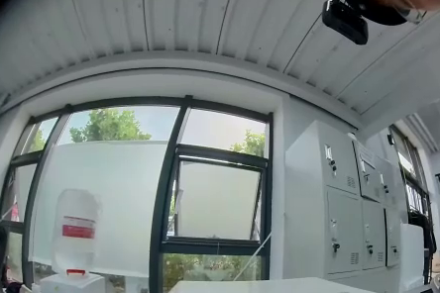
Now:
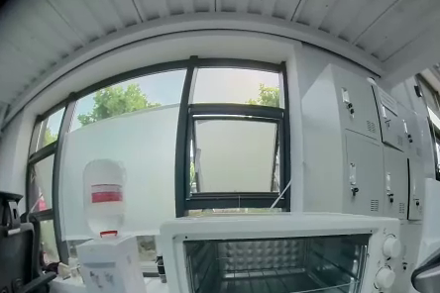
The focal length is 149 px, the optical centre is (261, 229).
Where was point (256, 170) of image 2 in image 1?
[236, 217]
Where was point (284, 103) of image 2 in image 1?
[269, 153]
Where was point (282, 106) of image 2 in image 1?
[267, 156]
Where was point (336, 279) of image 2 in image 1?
out of view
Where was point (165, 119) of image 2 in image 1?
[152, 154]
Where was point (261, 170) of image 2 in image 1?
[241, 218]
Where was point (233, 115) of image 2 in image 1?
[218, 160]
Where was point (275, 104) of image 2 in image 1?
[259, 153]
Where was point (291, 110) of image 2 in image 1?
[275, 161]
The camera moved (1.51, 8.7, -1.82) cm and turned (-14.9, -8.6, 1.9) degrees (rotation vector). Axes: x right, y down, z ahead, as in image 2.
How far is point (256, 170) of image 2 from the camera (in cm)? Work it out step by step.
Match in image 1: (236, 217)
Lens distortion: small
Without the rotation = (236, 217) rotated by (14.9, 8.6, -1.9) degrees = (257, 177)
Disparity in y = 177 - 170 = 7 px, too small to triangulate
Depth by eye ≈ 135.3 cm
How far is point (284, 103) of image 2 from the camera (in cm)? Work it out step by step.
Match in image 1: (269, 153)
Lens distortion: too large to triangulate
Depth by eye ≈ 114.2 cm
